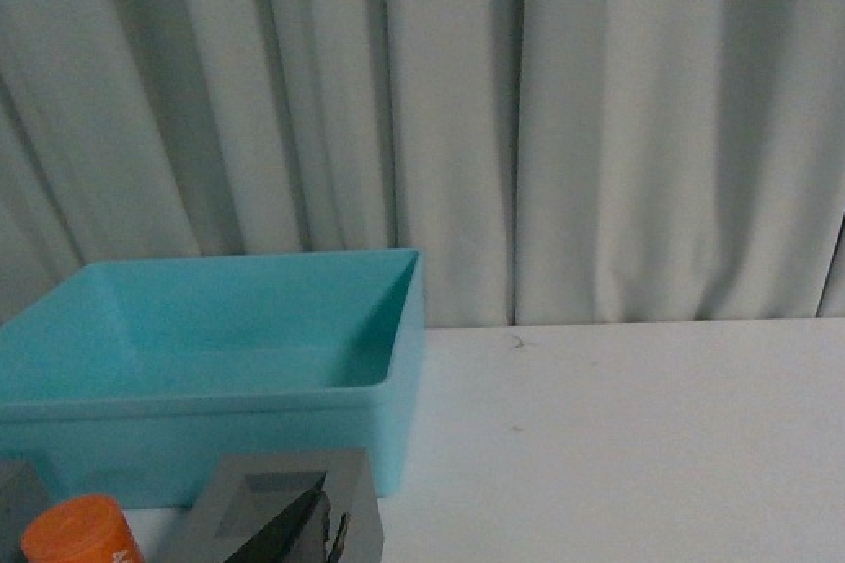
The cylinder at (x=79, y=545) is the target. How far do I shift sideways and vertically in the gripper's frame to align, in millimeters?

left: 234 mm and down: 186 mm

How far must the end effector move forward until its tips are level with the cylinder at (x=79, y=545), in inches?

6.3 in

